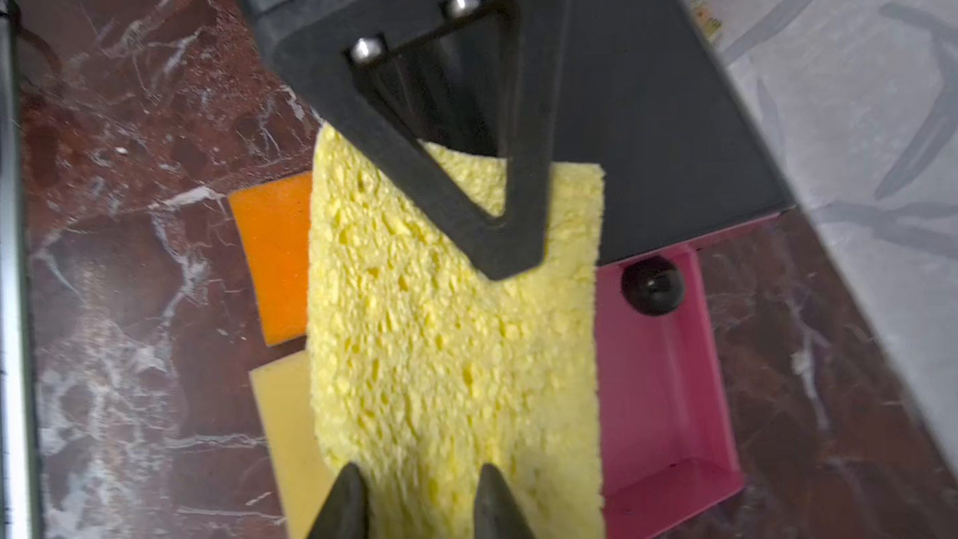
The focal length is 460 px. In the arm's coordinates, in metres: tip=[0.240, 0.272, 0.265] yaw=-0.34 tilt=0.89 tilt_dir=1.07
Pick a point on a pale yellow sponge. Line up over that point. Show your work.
Pale yellow sponge: at (451, 360)
Where the gripper would land: (418, 482)
Offset right in the picture: about 0.007 m
Offset up in the picture: about 0.024 m
Picture right, in the arm's axes = (cos(yaw), sin(yaw)) = (cos(-0.34), sin(-0.34)) = (0.943, -0.333)
Picture up, in the arm's axes = (-sin(yaw), cos(yaw)) = (0.333, 0.943)
Move = offset right * picture right + offset up * picture up = 0.007 * (0.943, -0.333) + 0.024 * (0.333, 0.943) = (0.015, 0.020) m
New position = tip + move = (0.240, 0.272) + (0.015, 0.020) = (0.255, 0.292) m
Length of the move = sqrt(0.015^2 + 0.020^2) = 0.025 m
Lined up before moving (within 0.02 m)? 0.025 >= 0.02, so no
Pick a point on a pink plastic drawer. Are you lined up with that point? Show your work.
Pink plastic drawer: at (671, 470)
Where the gripper would land: (418, 482)
Offset right in the picture: about 0.238 m
Offset up in the picture: about -0.014 m (measured parallel to the ground, though from here the point appears above the landing spot)
Picture right, in the arm's axes = (cos(yaw), sin(yaw)) = (cos(-0.34), sin(-0.34)) = (0.943, -0.333)
Picture up, in the arm's axes = (-sin(yaw), cos(yaw)) = (0.333, 0.943)
Move = offset right * picture right + offset up * picture up = 0.238 * (0.943, -0.333) + (-0.014) * (0.333, 0.943) = (0.220, -0.092) m
New position = tip + move = (0.240, 0.272) + (0.220, -0.092) = (0.460, 0.180) m
Length of the move = sqrt(0.220^2 + (-0.092)^2) = 0.238 m
Lined up (within 0.02 m)? 0.238 >= 0.02, so no
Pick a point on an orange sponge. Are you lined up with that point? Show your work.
Orange sponge: at (270, 208)
Where the gripper would land: (418, 482)
Offset right in the picture: about -0.071 m
Offset up in the picture: about 0.157 m
Picture right, in the arm's axes = (cos(yaw), sin(yaw)) = (cos(-0.34), sin(-0.34)) = (0.943, -0.333)
Picture up, in the arm's axes = (-sin(yaw), cos(yaw)) = (0.333, 0.943)
Move = offset right * picture right + offset up * picture up = -0.071 * (0.943, -0.333) + 0.157 * (0.333, 0.943) = (-0.015, 0.172) m
New position = tip + move = (0.240, 0.272) + (-0.015, 0.172) = (0.225, 0.444) m
Length of the move = sqrt((-0.015)^2 + 0.172^2) = 0.173 m
Lined up (within 0.02 m)? 0.173 >= 0.02, so no
